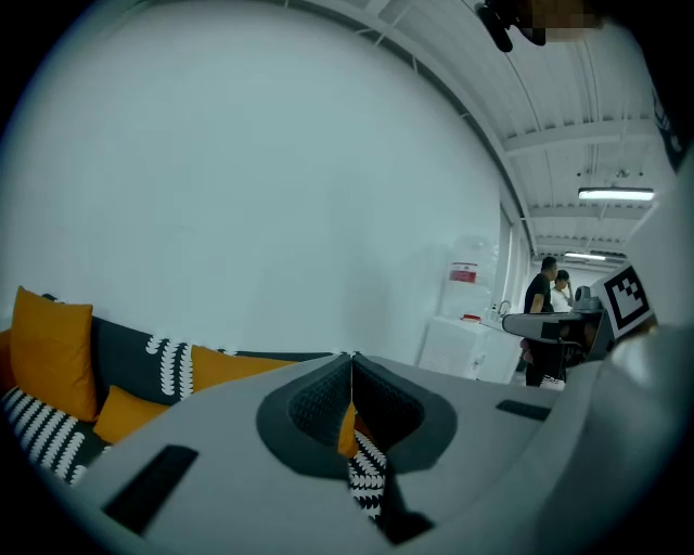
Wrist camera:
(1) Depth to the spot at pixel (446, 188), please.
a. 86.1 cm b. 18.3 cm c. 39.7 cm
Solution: a. 86.1 cm
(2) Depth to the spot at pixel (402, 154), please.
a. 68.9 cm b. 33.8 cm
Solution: a. 68.9 cm
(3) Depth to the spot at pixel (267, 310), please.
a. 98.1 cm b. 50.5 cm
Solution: b. 50.5 cm
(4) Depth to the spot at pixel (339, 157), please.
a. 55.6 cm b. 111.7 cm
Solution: a. 55.6 cm
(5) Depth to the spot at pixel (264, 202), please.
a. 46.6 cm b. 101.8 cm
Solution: a. 46.6 cm
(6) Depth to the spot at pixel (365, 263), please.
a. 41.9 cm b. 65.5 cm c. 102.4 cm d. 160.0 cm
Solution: b. 65.5 cm
